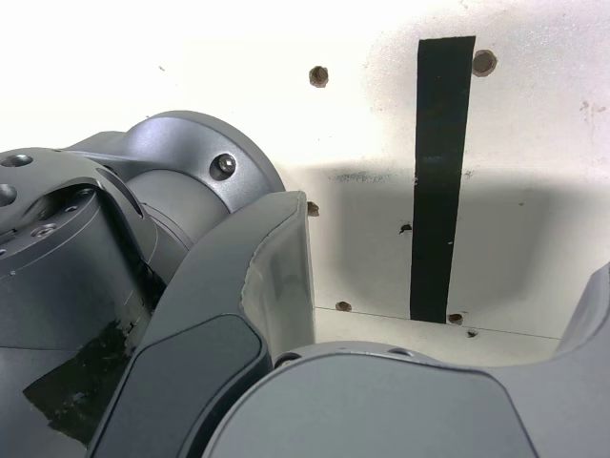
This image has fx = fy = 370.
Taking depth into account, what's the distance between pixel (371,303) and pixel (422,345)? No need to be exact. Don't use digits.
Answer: four centimetres
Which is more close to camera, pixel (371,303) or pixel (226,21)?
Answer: pixel (226,21)
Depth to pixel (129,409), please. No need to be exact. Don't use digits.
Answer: six centimetres
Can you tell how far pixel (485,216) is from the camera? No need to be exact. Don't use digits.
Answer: seventeen centimetres
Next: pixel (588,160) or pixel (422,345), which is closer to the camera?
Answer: pixel (588,160)
